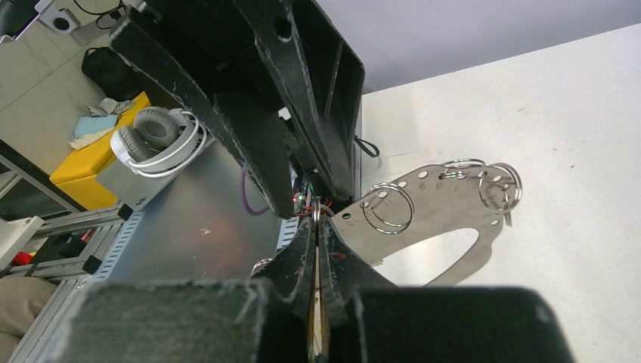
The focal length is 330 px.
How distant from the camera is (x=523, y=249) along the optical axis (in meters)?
0.359

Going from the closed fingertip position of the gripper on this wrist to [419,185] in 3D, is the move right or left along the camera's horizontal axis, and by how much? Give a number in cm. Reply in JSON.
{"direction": "right", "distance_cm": 4.7}

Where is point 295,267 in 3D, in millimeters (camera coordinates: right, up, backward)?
(-7, -22, -88)

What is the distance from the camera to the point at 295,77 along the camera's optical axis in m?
0.148

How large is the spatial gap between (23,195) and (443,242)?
289.1cm

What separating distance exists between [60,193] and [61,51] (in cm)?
105.0

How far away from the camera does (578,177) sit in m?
0.395

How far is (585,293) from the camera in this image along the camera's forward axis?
310 millimetres

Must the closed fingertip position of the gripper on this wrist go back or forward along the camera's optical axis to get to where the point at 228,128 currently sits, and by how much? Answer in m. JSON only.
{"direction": "forward", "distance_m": 0.019}

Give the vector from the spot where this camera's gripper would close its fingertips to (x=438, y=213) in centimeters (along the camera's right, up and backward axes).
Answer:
(5.8, 0.4, -0.8)

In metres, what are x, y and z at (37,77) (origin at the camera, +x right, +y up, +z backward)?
(-1.920, 0.722, -2.188)

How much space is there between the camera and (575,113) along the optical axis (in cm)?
46.3

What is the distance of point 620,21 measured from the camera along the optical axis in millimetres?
603

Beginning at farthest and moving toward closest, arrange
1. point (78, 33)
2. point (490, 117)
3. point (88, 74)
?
point (88, 74)
point (78, 33)
point (490, 117)

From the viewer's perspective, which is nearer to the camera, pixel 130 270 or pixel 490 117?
pixel 490 117

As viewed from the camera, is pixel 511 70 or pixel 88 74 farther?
pixel 88 74

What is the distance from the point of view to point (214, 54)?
0.168m

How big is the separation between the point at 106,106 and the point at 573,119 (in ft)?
9.602

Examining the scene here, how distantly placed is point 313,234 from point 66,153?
2.840m

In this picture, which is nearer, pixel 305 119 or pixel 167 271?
pixel 305 119

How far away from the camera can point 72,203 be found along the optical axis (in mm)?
2310

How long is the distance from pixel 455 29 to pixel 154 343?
2.461 ft

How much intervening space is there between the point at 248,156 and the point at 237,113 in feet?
0.079

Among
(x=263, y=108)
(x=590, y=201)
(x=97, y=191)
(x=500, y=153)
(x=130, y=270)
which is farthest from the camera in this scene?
(x=97, y=191)

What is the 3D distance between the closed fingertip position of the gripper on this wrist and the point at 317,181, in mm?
26

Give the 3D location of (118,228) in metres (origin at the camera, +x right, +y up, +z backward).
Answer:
(-0.421, -0.091, -0.672)

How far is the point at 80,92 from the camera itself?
2.456m
